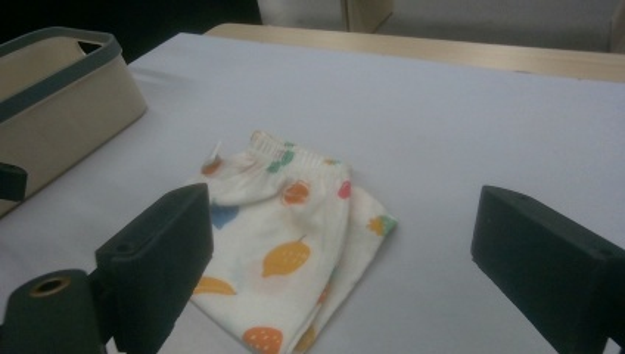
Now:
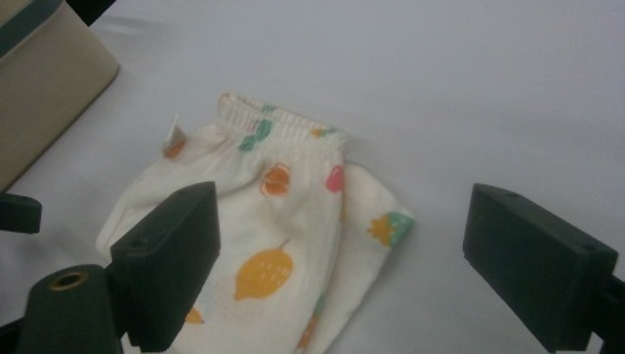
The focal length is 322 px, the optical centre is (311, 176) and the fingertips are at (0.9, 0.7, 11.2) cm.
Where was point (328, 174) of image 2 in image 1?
[339, 187]
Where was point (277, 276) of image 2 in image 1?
[298, 259]
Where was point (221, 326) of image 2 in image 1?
[252, 295]
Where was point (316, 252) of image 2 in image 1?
[329, 242]
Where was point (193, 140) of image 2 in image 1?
[228, 163]
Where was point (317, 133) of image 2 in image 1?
[329, 162]
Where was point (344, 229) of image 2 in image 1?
[349, 226]
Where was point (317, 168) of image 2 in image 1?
[331, 184]
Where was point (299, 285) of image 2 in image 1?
[316, 264]
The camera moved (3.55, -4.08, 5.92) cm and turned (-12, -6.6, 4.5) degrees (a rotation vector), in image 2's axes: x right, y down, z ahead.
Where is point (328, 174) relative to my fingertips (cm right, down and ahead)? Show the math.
Same point in image 1: (339, 187)
Lens distortion: small
With the camera's turn undone = (339, 187) rotated by (12, 6.6, -4.5) degrees = (376, 115)
Shift in y = 115 - 174 = -59 px
Pixels from centre = 115 - 176 = -61 px
Depth = (focal length × move down - pixels from centre × move ahead) / shift = (322 × (-4.08) - (-61) × 5.92) / (-59) = (-1313.76 - (-361.12)) / (-59) = -952.64 / (-59) = 16.1 cm
Right of the camera = (x - centre x) × depth / focal length = (328 - 311) × 16.1 / 322 = 0.9 cm
Down from the camera = (y - centre y) × depth / focal length = (174 - 176) × 16.1 / 322 = -0.1 cm
From the fingertips = (right, down, depth) - fingertips = (0.9, -0.1, 16.1) - (0.9, 0.7, 11.2) = (0.0, -0.8, 4.9) cm
Between the fingers? no
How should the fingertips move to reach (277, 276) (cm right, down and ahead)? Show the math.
Same point in image 1: (298, 259)
Lens distortion: small
With the camera's turn undone = (298, 259) rotated by (12, 6.6, -4.5) degrees = (339, 189)
Shift in y = 189 - 276 = -87 px
Pixels from centre = 189 - 176 = 13 px
Depth = (focal length × move down - pixels from centre × move ahead) / shift = (322 × (-4.08) - 13 × 5.92) / (-87) = (-1313.76 - 76.96) / (-87) = -1390.72 / (-87) = 16.0 cm
Right of the camera = (x - centre x) × depth / focal length = (277 - 311) × 16.0 / 322 = -1.7 cm
Down from the camera = (y - centre y) × depth / focal length = (276 - 176) × 16.0 / 322 = 5.0 cm
From the fingertips = (right, down, depth) - fingertips = (-1.7, 5.0, 16.0) - (0.9, 0.7, 11.2) = (-2.6, 4.3, 4.8) cm
Between the fingers? no
